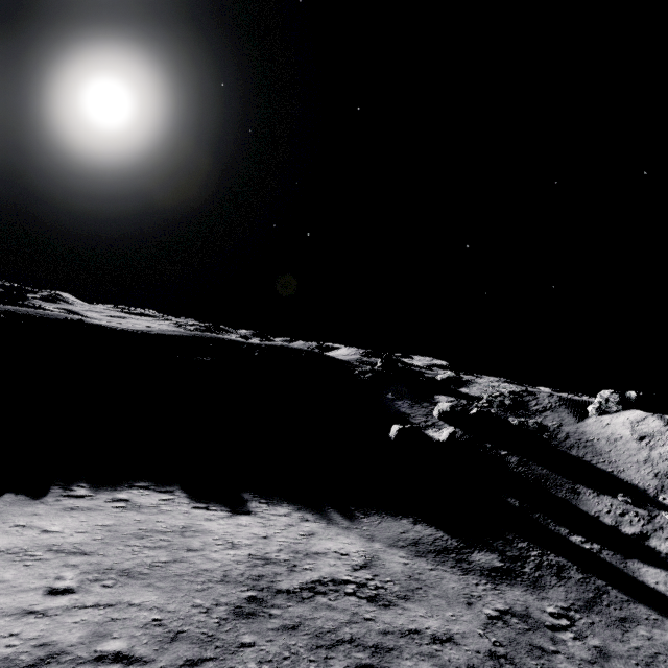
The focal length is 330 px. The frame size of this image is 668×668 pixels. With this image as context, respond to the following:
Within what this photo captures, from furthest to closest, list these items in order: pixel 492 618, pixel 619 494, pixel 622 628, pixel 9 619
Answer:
1. pixel 619 494
2. pixel 622 628
3. pixel 492 618
4. pixel 9 619

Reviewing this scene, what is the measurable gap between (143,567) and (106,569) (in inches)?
46.1

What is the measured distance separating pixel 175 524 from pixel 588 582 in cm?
2194

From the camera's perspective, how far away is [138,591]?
1125 centimetres

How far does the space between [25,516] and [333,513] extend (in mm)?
14861

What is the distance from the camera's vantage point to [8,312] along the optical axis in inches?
1486

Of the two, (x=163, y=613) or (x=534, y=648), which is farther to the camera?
(x=534, y=648)

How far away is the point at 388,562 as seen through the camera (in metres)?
16.7

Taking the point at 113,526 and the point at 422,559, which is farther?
the point at 422,559

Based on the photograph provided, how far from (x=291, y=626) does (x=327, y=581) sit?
9.94ft

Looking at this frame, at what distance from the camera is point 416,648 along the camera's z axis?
11.7 meters

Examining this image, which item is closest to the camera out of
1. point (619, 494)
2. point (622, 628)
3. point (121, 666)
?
point (121, 666)

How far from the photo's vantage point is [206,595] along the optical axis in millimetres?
11656

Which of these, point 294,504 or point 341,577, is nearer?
point 341,577

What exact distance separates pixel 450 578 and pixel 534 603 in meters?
4.11

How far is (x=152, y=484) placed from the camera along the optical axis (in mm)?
19047

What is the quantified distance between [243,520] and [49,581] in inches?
318

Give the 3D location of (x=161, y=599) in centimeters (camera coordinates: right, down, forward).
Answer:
(-573, 881, 1108)

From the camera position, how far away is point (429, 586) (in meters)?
15.6

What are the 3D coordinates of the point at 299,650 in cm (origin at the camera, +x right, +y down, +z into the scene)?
(-108, 981, 1034)

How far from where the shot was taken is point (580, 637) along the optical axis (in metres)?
14.7

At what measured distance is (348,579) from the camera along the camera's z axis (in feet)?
47.4

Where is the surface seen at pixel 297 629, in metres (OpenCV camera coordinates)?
(-1.20, 9.86, 11.12)
